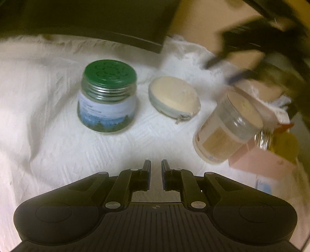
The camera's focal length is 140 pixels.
Could you estimate how far the green-lidded jar at 107,96 is from the camera? In mm, please. Roughly is fine.
Answer:
142 mm
Straight-line distance, the white cloth at 48,120 to the pink box at 259,165? In mm, please. Roughly is fine.
Answer:
348 mm
From the camera, how far is the round cream pouch at 174,100? In mm, please. Roughly is fine.
Answer:
237 mm
Checking: how far is the pink box at 259,165 from my camera right now? In mm, please. Roughly is fine.
Answer:
206 mm
In this picture, how far from the camera is the white cloth at 48,120? In mm, please. Roughly is fine.
Answer:
159 mm
